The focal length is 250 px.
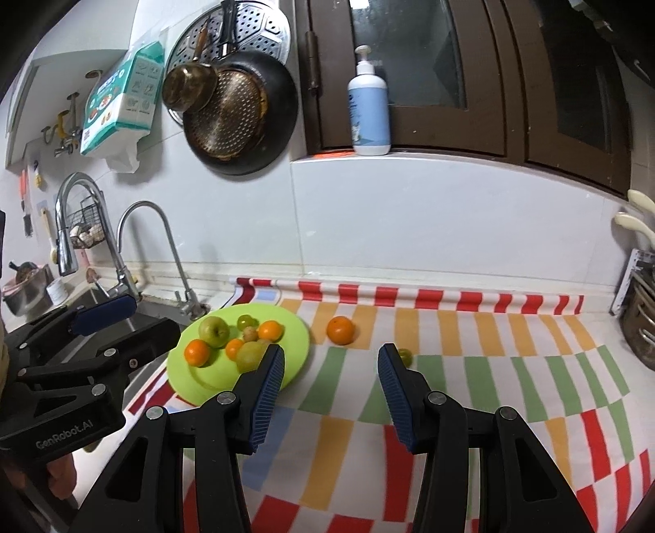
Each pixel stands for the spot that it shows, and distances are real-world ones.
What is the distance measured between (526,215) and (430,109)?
236mm

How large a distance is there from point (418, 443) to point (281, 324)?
1.126 ft

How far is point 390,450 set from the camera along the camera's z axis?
211 millimetres

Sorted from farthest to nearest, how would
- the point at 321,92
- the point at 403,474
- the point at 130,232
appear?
1. the point at 130,232
2. the point at 321,92
3. the point at 403,474

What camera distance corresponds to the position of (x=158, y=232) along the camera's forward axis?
0.52 meters

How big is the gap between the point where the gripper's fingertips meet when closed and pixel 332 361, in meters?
0.21

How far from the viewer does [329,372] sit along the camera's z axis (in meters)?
0.32

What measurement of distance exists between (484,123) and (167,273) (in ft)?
2.54

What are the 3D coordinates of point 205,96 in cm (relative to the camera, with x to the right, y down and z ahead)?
(-19.5, -28.7, 27.5)

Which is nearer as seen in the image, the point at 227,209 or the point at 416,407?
the point at 416,407

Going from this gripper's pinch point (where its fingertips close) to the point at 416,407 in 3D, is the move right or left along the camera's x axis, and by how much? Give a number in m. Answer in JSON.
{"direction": "right", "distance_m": 0.027}

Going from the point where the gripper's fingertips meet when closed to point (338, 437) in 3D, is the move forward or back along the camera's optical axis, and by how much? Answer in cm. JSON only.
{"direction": "forward", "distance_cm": 10.2}

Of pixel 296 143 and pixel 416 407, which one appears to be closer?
pixel 416 407

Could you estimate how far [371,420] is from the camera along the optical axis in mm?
247

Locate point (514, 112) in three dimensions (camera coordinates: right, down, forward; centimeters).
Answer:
(32.1, -29.6, 27.7)

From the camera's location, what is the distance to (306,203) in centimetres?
40.0

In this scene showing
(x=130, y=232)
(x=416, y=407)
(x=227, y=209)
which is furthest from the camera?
(x=130, y=232)

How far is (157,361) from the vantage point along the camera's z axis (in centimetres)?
35.7

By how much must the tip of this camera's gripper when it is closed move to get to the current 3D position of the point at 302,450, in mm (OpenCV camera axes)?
(-31, 137, 89)

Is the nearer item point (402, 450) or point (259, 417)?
point (259, 417)

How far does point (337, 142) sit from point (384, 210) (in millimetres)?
156

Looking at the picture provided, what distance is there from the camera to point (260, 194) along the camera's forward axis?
0.41 metres

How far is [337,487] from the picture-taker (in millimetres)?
181

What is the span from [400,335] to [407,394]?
298mm

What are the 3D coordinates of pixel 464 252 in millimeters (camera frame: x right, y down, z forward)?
(220, -49, 373)

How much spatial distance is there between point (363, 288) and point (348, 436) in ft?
0.81

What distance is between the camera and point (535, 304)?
0.35 m
